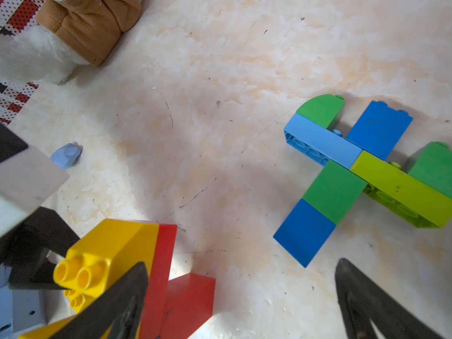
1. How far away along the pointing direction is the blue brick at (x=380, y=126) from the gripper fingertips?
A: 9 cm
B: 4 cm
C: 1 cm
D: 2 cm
A
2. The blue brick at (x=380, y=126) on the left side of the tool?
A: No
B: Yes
A
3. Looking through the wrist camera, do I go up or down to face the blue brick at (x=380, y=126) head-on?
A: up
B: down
A
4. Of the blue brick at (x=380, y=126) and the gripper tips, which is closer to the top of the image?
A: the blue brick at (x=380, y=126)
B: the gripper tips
A
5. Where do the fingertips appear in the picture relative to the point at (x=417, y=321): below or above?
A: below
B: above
B
